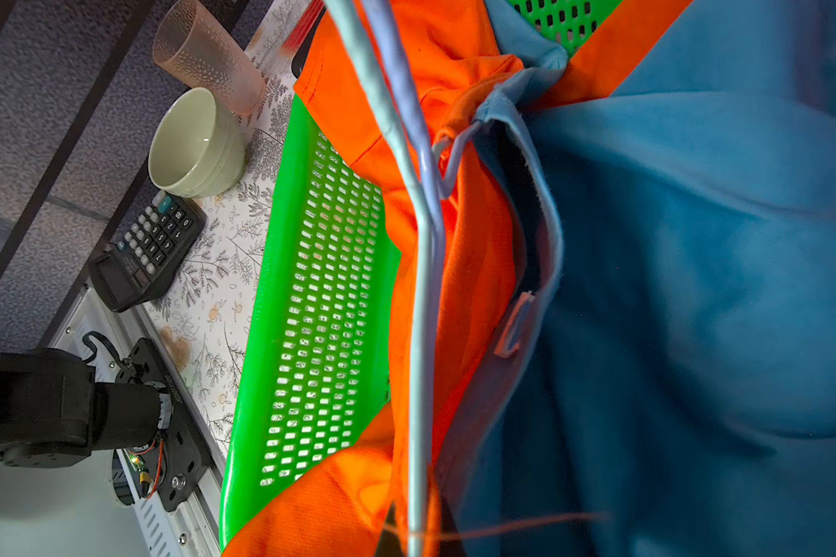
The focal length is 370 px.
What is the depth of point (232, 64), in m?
0.414
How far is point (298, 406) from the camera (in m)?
0.250
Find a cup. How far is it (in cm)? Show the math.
Position in the image: (199, 55)
Edge pixels: (186, 84), (232, 38)
Apparent span = √((232 − 186)² + (84 − 38)²) = 65 px
Real span ≈ 7.0 cm
Distance from the camera = focal length × real span / apparent span = 370 × 7.0 / 65 = 39.8 cm
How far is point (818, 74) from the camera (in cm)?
13.0
